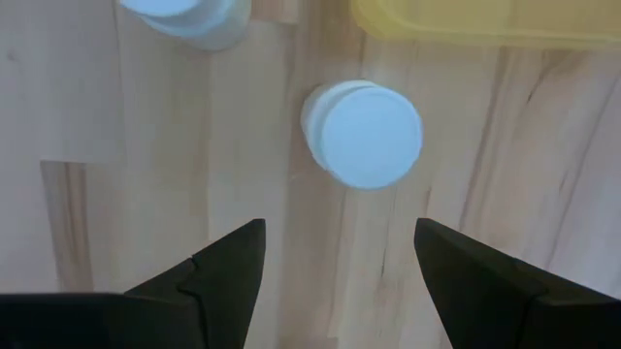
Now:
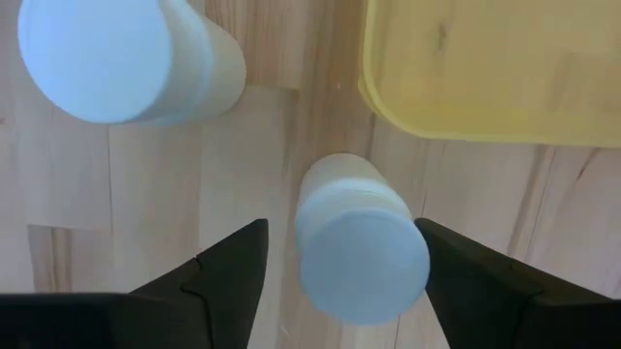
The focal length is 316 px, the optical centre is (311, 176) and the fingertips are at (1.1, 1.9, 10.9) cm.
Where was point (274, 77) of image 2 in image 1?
[275, 11]
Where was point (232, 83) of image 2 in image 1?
[243, 12]
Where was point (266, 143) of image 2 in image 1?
[268, 76]
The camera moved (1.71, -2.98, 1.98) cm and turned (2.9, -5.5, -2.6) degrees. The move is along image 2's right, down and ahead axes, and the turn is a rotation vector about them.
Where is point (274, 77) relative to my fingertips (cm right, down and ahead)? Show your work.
Same point in image 1: (275, 11)
Lens distortion: small
Without the rotation = (275, 11) rotated by (-2.9, 5.5, 2.6) degrees = (313, 31)
Shift in y = 31 − 77 = -46 px
Pixels from centre = 31 − 176 = -145 px
Depth = (focal length × move down − pixels from centre × move ahead) ÷ shift = (316 × (-2.98) − (-145) × 1.98) ÷ (-46) = (-941.68 − (-287.1)) ÷ (-46) = -654.58 ÷ (-46) = 14.2 cm
Right of the camera = (x − centre x) × depth ÷ focal length = (274 − 311) × 14.2 ÷ 316 = -1.7 cm
Down from the camera = (y − centre y) × depth ÷ focal length = (77 − 176) × 14.2 ÷ 316 = -4.4 cm
From the fingertips = (right, down, depth) − fingertips = (-1.7, -4.4, 14.2) − (1.1, 1.9, 10.9) = (-2.8, -6.3, 3.3) cm
Between the fingers? no
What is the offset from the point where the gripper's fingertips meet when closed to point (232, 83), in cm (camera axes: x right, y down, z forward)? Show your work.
Same point in image 1: (243, 12)
Lens distortion: small
Without the rotation = (243, 12) rotated by (-2.9, 5.5, 2.6) degrees = (282, 32)
Shift in y = 32 − 83 = -51 px
Pixels from centre = 32 − 176 = -144 px
Depth = (focal length × move down − pixels from centre × move ahead) ÷ shift = (316 × (-2.98) − (-144) × 1.98) ÷ (-51) = (-941.68 − (-285.12)) ÷ (-51) = -656.56 ÷ (-51) = 12.9 cm
Right of the camera = (x − centre x) × depth ÷ focal length = (232 − 311) × 12.9 ÷ 316 = -3.2 cm
Down from the camera = (y − centre y) × depth ÷ focal length = (83 − 176) × 12.9 ÷ 316 = -3.8 cm
From the fingertips = (right, down, depth) − fingertips = (-3.2, -3.8, 12.9) − (1.1, 1.9, 10.9) = (-4.3, -5.7, 2.0) cm
Between the fingers? no
